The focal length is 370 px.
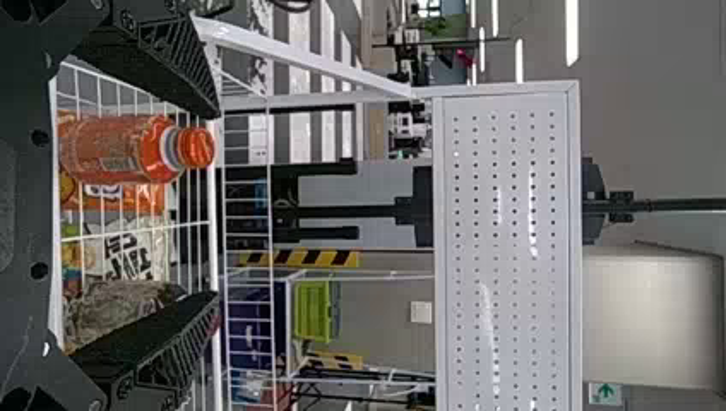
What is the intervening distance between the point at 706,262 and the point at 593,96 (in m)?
1.764

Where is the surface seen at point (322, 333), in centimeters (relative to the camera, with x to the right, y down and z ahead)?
(-20.6, 66.0, 189.1)

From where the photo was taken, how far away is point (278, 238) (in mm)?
1806

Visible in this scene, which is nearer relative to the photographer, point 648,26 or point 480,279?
point 480,279

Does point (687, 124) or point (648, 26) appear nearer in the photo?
point (687, 124)

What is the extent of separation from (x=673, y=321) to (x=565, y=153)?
2.042 meters

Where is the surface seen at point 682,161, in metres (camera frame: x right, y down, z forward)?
(1.826, -0.241, 2.099)

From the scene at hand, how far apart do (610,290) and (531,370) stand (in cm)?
182.2

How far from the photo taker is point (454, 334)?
51.5cm

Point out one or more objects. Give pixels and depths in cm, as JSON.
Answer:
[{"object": "orange bottle", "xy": [120, 149], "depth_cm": 31.2}]

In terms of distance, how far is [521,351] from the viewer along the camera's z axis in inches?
19.78

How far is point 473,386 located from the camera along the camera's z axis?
512mm

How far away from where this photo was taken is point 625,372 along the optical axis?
1.934m

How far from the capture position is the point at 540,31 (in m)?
4.906

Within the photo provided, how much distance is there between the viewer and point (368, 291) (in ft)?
7.307

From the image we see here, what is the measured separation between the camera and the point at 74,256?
1.578 feet

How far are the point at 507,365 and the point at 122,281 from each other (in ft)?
1.562
